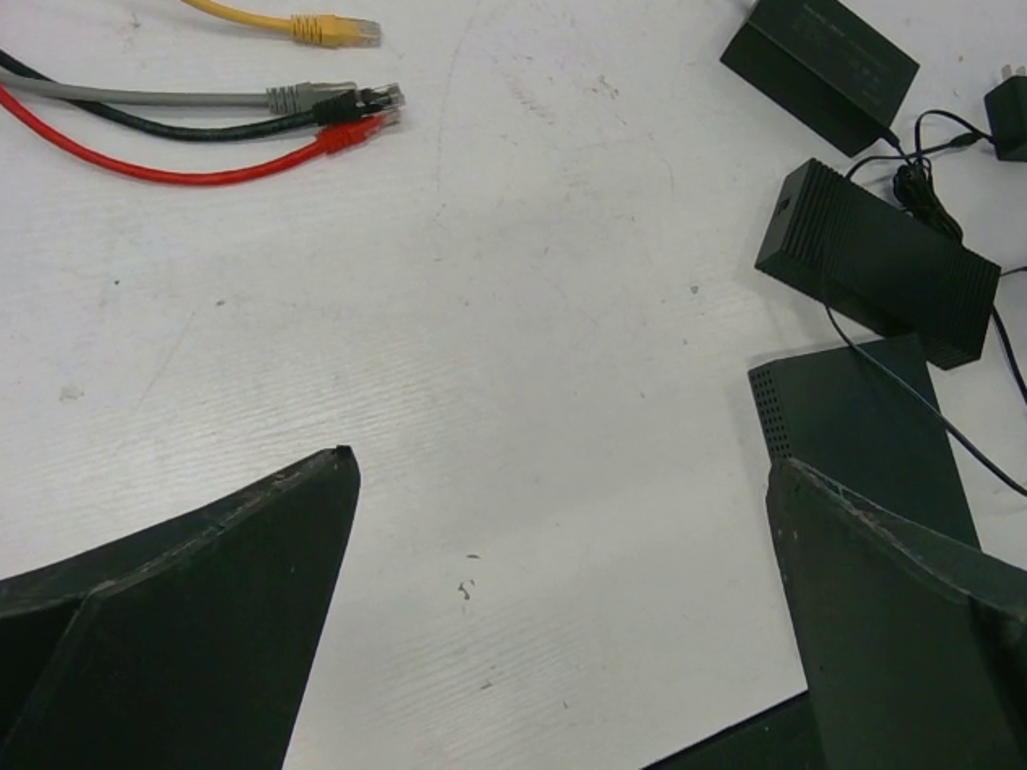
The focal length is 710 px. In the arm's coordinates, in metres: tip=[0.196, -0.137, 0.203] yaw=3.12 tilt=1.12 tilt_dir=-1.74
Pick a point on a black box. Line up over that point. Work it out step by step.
Black box: pixel (808, 54)
Going straight down, the gripper lands at: (455, 506)
Error right in the picture ~ 0.182 m
Error up in the picture ~ 0.257 m
Picture right, in the arm's axes = (cos(yaw), sin(yaw)) = (cos(3.12), sin(3.12)) = (-1.000, 0.022)
Picture up, in the arm's axes = (-sin(yaw), cos(yaw)) = (-0.022, -1.000)
Move = error right * picture right + error up * picture up = 0.182 * (-1.000, 0.022) + 0.257 * (-0.022, -1.000) = (-0.188, -0.253) m
Target = tip + move = (0.196, -0.137) + (-0.188, -0.253) = (0.008, -0.390) m
Distance to move = sqrt((-0.188)**2 + (-0.253)**2) = 0.315 m
Lined up to begin with (within 0.02 m)? 0.315 >= 0.02, so no
